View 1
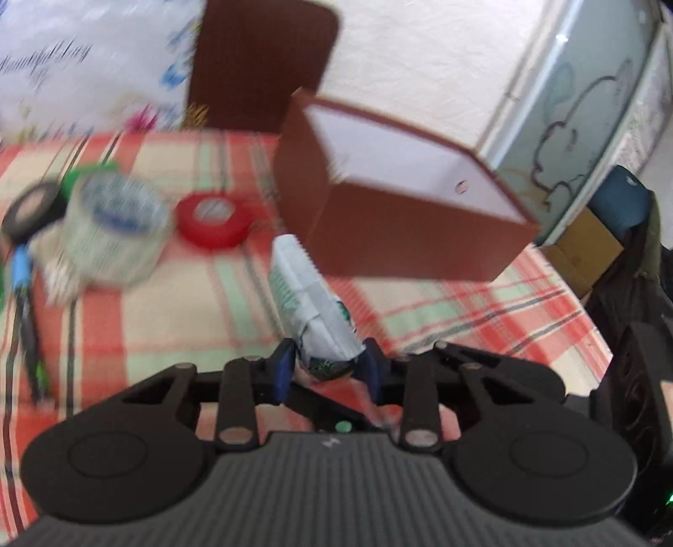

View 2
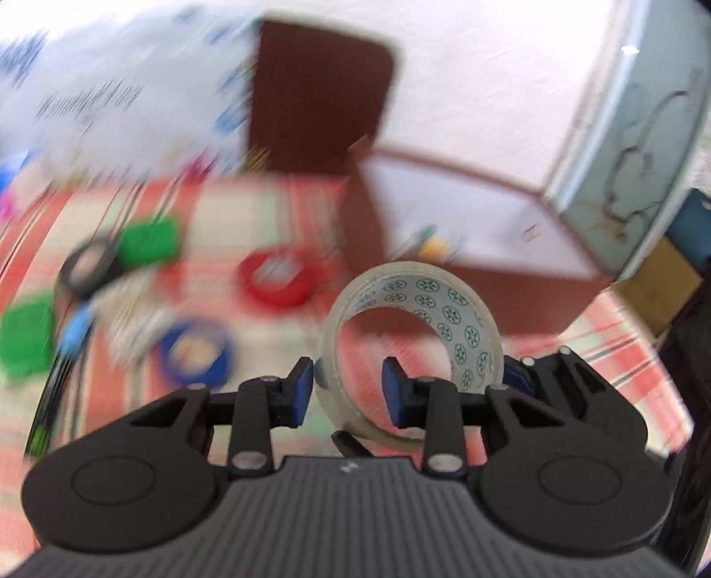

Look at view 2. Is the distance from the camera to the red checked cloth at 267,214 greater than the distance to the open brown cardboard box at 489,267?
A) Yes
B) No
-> A
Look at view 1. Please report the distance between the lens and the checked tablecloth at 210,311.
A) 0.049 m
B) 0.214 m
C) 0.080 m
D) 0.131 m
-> B
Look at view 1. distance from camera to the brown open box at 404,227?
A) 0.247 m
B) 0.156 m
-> A
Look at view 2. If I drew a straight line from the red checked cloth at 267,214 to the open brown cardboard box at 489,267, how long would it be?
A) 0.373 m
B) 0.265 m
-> B
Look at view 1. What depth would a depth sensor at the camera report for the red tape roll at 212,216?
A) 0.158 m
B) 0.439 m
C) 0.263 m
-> C
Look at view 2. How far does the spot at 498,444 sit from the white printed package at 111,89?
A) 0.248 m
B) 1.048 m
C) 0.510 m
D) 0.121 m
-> C
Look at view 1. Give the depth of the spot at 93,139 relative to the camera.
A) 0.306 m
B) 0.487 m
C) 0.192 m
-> A
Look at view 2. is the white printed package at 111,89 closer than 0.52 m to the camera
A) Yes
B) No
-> A
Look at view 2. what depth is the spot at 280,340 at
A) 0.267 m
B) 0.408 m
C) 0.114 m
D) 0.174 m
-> A
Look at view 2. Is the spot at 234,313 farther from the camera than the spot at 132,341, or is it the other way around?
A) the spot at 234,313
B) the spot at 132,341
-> A
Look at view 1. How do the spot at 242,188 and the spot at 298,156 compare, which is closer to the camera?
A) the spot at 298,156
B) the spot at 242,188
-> A
